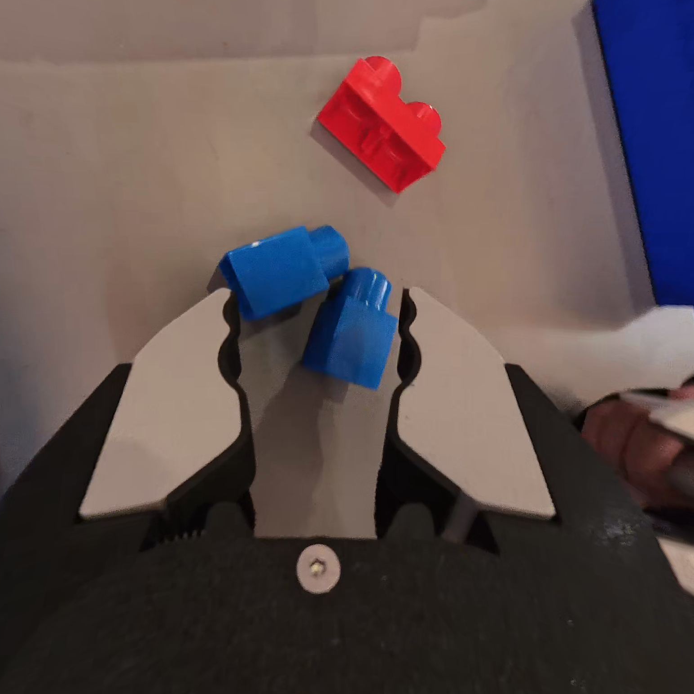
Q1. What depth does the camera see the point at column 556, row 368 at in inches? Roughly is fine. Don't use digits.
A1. Eleven inches

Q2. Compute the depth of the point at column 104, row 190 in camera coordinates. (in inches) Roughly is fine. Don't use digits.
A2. Six inches

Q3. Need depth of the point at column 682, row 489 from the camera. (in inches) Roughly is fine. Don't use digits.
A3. Eight inches

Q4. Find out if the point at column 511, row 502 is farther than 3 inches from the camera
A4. No

